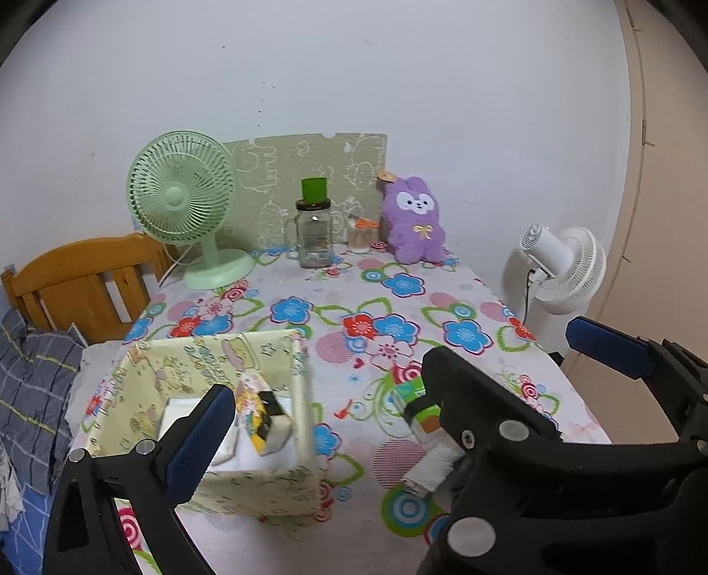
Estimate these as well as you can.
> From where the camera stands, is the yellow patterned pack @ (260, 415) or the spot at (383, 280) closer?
The yellow patterned pack @ (260, 415).
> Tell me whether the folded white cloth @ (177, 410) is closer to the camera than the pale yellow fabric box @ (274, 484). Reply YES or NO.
NO.
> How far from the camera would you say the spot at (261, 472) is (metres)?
About 0.144 m.
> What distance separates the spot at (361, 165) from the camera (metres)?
About 0.653 m.
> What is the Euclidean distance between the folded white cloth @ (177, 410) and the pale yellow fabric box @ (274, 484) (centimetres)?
About 20.7 cm.
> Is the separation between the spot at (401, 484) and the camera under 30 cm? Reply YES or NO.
YES.
